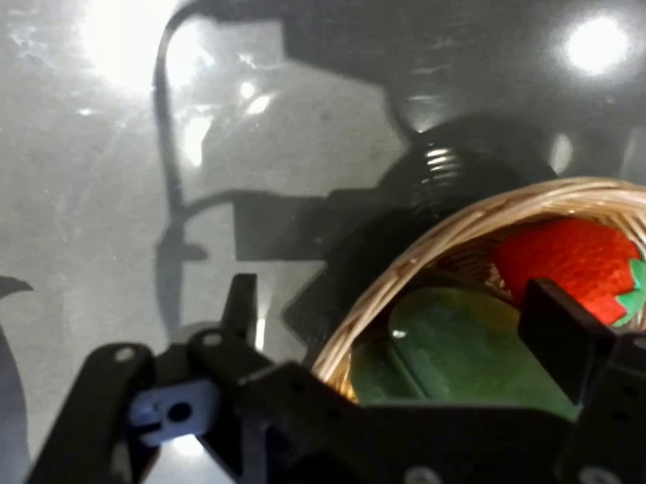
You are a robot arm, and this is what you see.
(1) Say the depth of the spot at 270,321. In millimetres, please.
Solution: 244 millimetres
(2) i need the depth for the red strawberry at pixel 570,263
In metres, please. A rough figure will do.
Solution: 0.18 metres
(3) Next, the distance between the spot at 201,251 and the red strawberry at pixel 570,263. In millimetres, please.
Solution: 151 millimetres
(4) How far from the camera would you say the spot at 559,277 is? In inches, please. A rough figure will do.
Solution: 7 inches
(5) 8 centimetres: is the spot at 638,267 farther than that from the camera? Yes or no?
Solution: yes
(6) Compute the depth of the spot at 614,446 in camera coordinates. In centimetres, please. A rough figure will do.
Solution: 8 centimetres
